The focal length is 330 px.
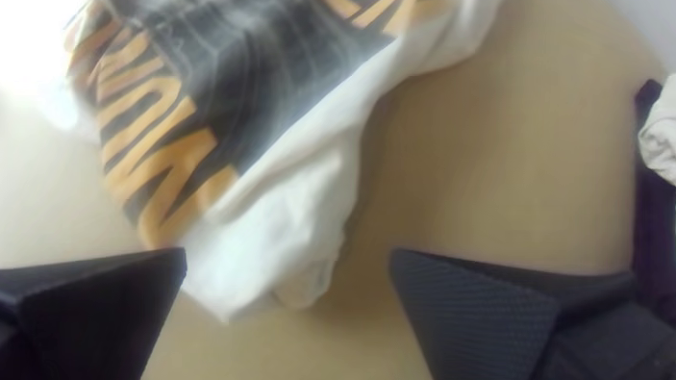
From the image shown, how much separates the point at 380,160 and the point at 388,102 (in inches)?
1.85

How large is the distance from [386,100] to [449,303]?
0.198m

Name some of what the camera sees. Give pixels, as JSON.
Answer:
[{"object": "shirt", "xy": [291, 214]}]

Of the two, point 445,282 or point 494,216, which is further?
point 494,216

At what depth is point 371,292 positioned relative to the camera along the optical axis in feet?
0.766

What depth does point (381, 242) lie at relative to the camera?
238 mm

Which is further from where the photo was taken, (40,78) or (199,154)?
(40,78)

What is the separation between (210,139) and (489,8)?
286 millimetres

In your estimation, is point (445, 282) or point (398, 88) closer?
point (445, 282)

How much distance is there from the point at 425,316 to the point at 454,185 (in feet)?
0.556

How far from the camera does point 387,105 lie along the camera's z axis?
25.0cm

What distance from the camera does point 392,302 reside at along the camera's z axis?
0.764 feet

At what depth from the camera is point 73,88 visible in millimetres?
246

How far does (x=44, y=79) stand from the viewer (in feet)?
0.810

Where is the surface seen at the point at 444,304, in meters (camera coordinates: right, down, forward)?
(0.029, 0.030, 0.082)

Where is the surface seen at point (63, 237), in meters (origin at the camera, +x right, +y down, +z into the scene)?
(-0.254, 0.049, 0.229)

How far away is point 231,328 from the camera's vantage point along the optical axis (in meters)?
0.226

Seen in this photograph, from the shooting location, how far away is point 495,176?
9.68 inches
